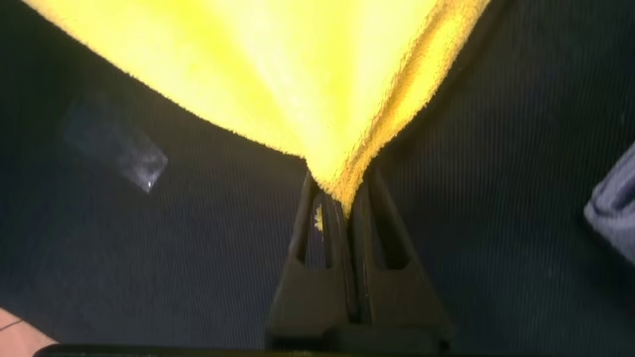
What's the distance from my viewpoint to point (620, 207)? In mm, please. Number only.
137

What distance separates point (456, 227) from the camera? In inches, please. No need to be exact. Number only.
6

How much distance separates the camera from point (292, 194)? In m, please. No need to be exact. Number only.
0.16

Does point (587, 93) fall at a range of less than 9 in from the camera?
yes

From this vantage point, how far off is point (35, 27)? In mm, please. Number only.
164

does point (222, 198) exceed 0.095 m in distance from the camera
yes

